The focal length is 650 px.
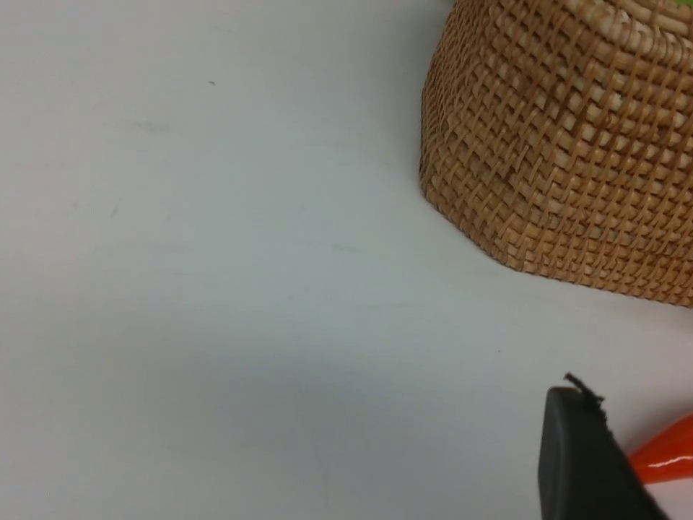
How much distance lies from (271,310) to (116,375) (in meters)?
0.060

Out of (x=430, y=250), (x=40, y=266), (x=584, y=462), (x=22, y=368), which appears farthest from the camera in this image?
(x=430, y=250)

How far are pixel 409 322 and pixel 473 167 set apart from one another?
0.265 ft

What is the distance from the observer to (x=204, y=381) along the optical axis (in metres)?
0.227

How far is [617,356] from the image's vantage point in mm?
284

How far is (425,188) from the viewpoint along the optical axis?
12.92 inches

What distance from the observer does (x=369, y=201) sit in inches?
12.47

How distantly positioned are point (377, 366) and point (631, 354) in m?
0.123

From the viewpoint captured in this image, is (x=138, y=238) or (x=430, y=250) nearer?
(x=138, y=238)

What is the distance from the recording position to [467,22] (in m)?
0.308

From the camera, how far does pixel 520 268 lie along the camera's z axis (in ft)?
0.999

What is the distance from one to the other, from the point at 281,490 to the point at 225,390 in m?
0.040

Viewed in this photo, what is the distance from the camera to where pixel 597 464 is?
0.279 feet

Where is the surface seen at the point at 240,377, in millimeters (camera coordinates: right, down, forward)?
(-37, 41, 231)

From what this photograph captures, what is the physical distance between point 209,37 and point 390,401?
24.8 cm

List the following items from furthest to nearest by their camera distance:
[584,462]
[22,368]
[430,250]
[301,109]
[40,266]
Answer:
[301,109] → [430,250] → [40,266] → [22,368] → [584,462]

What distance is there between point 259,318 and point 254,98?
148 mm

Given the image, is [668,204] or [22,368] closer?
[22,368]

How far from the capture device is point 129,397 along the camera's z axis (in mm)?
217

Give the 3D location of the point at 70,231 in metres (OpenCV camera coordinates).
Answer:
(-0.105, -0.011, 0.260)

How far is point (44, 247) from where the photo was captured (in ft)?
0.825

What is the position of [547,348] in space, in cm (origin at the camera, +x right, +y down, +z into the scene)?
(8.7, 3.8, 27.7)

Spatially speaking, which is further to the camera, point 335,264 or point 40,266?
point 335,264
